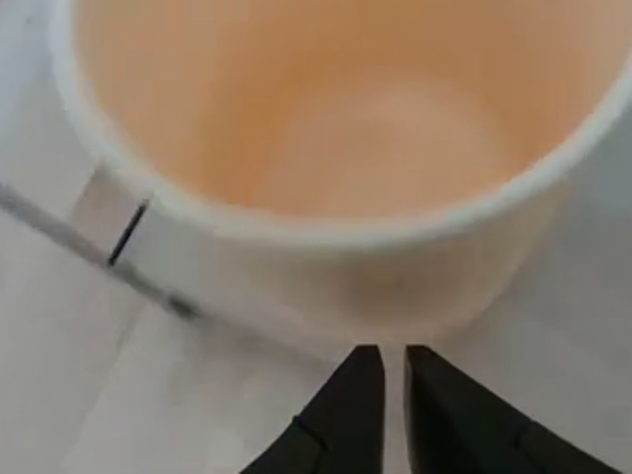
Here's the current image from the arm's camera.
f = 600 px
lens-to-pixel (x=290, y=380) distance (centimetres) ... 20.8
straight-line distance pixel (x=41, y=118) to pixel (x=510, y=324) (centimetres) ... 21.2
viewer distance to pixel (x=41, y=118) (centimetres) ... 26.4
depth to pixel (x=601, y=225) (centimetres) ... 16.6
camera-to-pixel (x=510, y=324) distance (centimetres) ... 16.0
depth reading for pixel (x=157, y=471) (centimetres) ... 20.4
